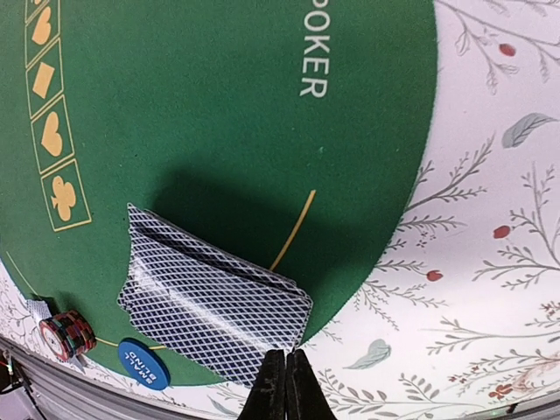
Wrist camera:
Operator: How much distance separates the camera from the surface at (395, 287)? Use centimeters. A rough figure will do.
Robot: 12 cm
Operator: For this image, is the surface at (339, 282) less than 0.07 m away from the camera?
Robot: no
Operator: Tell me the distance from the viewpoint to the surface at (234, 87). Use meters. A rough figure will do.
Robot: 0.12 m
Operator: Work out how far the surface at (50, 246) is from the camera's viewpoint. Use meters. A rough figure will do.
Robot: 0.19 m
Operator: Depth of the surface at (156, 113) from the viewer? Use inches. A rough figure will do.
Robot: 5 in
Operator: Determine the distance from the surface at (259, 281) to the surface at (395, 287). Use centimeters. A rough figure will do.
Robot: 6 cm
